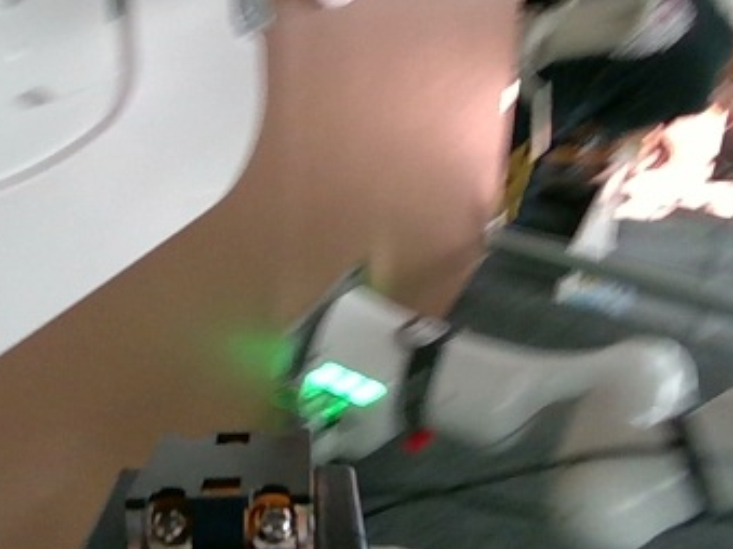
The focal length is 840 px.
depth reading for the spot at pixel (33, 463): 59.6 centimeters
farther of the spot at pixel (340, 537) and the spot at pixel (561, 286): The spot at pixel (561, 286)
camera range to the spot at pixel (223, 163): 43.6 centimeters
lens-to-spot at pixel (156, 496) distance: 13.5 centimeters
the spot at pixel (584, 413) distance from viewpoint: 87.6 centimeters
distance camera to the spot at pixel (72, 106): 32.5 centimeters
